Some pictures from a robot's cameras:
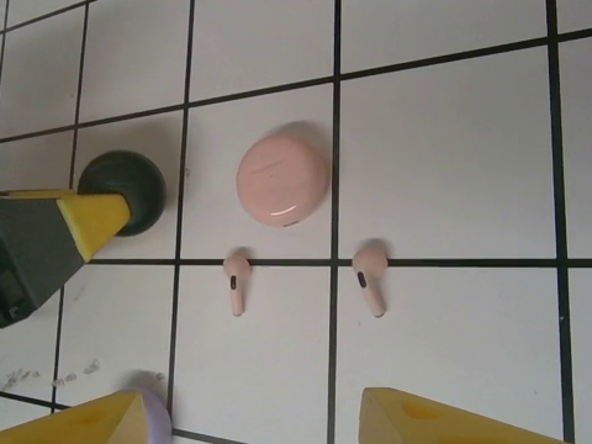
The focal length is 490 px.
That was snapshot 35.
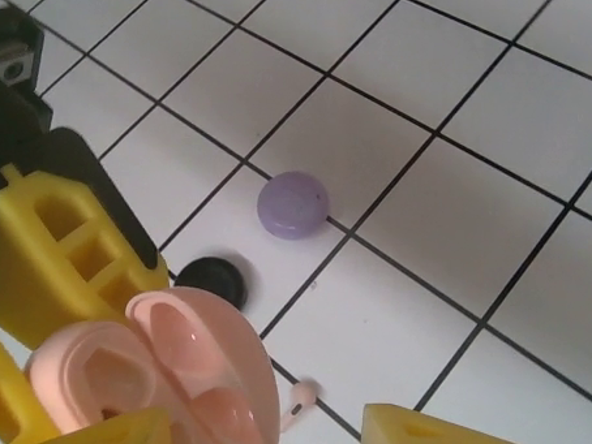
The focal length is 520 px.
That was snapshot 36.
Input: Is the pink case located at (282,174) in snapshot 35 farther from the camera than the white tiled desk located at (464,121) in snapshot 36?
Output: Nope.
